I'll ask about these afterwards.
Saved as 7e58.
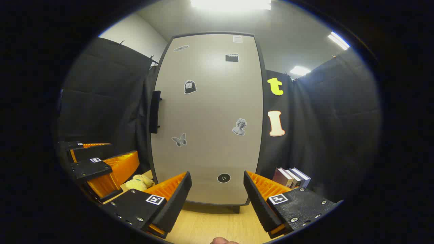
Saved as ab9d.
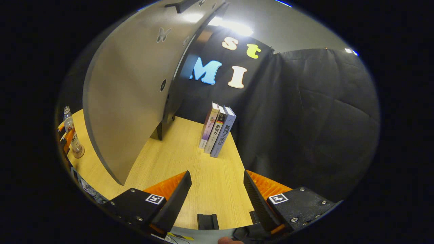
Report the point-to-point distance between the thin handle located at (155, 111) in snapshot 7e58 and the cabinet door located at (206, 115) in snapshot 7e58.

The estimated distance from the cabinet door located at (206, 115) in snapshot 7e58 to the thin handle located at (155, 111) in snapshot 7e58 is 155 mm.

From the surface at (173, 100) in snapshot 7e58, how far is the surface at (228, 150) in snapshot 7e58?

The straight-line distance between the surface at (173, 100) in snapshot 7e58 and the surface at (228, 150) in snapshot 7e58 is 240 mm.

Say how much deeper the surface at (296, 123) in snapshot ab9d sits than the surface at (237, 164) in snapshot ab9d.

The camera's distance to the surface at (296, 123) in snapshot ab9d is greater than its distance to the surface at (237, 164) in snapshot ab9d by 102 mm.

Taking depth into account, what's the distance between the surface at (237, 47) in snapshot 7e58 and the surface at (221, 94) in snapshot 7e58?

The vector from the surface at (237, 47) in snapshot 7e58 to the surface at (221, 94) in snapshot 7e58 has a length of 220 mm.

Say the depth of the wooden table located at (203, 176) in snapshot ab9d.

Looking through the camera, the wooden table located at (203, 176) in snapshot ab9d is about 391 mm away.

